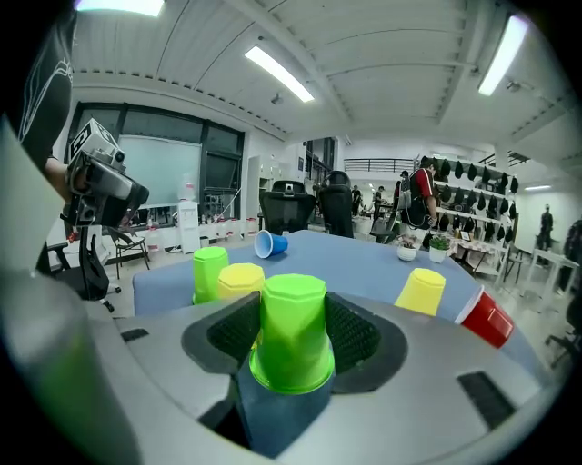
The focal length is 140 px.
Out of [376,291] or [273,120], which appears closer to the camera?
[376,291]

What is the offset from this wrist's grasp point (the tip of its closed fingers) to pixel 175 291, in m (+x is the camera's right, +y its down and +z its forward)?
(-0.197, 0.057, 0.072)

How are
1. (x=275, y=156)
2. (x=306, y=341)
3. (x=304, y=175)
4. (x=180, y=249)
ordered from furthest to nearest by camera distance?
(x=304, y=175) → (x=275, y=156) → (x=180, y=249) → (x=306, y=341)

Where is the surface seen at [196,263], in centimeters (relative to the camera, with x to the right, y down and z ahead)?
(-12.7, 4.7, 15.5)

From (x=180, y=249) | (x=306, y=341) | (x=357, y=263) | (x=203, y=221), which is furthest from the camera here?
(x=203, y=221)

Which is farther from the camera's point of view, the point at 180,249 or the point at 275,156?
the point at 275,156

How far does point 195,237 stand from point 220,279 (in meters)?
2.52

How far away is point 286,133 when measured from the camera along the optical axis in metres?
3.58

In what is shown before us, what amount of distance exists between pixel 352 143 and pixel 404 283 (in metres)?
7.37

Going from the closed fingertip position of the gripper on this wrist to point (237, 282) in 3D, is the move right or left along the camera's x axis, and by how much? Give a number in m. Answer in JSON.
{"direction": "left", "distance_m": 0.044}

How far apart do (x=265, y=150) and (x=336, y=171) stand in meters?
2.92

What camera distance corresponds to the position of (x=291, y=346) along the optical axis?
0.08 m

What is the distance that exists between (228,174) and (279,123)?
6.164 ft

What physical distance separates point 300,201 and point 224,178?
259.9 cm

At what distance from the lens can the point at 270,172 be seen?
299.5 cm

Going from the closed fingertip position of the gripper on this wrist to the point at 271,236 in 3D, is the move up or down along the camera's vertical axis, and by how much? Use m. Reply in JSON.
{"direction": "up", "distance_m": 0.031}

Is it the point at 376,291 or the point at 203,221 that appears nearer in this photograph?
the point at 376,291

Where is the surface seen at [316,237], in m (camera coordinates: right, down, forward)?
(0.102, 0.043, 0.609)

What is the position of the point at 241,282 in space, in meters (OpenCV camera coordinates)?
(-0.047, 0.050, 0.114)

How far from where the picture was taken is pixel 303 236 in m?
0.62

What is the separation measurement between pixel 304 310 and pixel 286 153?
14.803ft

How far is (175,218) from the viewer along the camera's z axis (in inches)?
86.67

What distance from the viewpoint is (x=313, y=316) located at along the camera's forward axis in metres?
0.08

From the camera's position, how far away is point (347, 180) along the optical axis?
97.6 centimetres

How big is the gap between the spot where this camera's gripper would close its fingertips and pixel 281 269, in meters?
0.21

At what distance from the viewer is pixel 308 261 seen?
359mm

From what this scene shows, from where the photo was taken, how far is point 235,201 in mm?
3246
